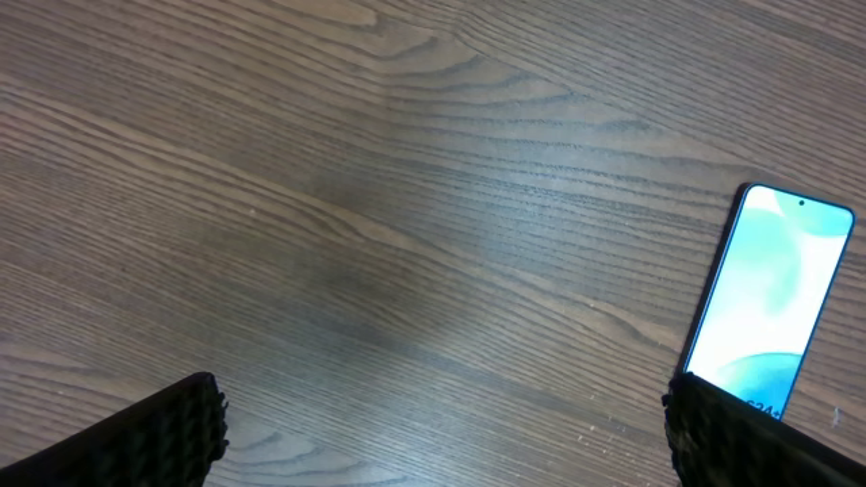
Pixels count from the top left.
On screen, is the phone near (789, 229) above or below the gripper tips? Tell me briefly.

The phone near (789, 229) appears above the gripper tips in the photo.

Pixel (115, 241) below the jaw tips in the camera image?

No.

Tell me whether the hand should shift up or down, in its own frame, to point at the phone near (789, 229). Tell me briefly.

You'd move down.

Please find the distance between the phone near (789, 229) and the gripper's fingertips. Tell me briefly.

It measures 301 millimetres.

